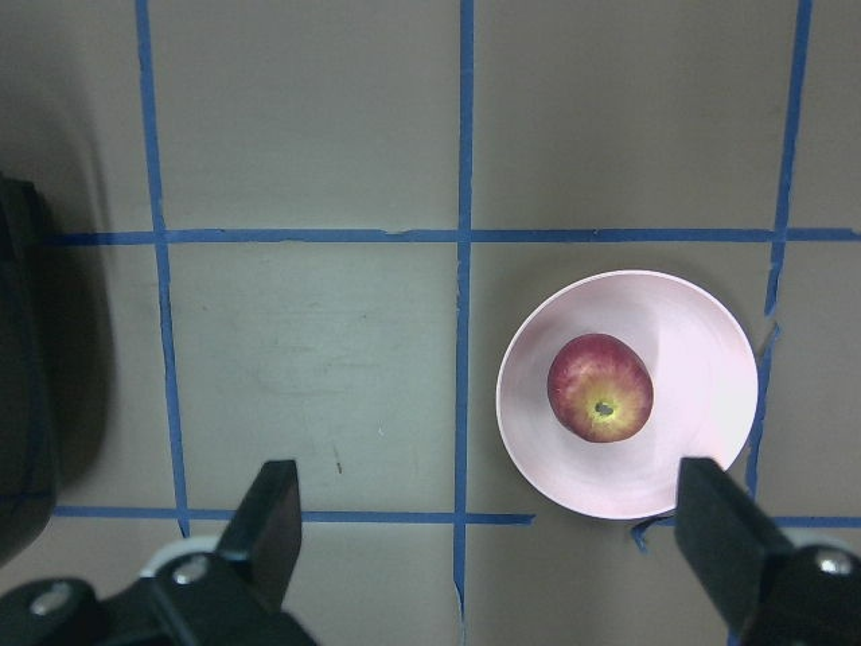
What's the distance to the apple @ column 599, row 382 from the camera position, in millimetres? 431 millimetres from the camera.
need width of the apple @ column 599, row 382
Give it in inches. My estimate is 2.8 inches.
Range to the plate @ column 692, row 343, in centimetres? It's about 48.9 centimetres away.
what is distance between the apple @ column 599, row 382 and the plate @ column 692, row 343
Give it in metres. It comes to 0.108 metres.
